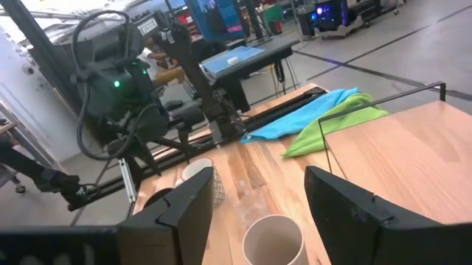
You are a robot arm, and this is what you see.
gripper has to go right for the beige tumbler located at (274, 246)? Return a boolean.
true
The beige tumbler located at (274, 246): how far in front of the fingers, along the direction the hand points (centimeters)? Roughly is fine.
19 cm
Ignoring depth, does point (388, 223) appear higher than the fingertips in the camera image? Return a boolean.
false
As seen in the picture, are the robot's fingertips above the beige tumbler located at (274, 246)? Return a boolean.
true
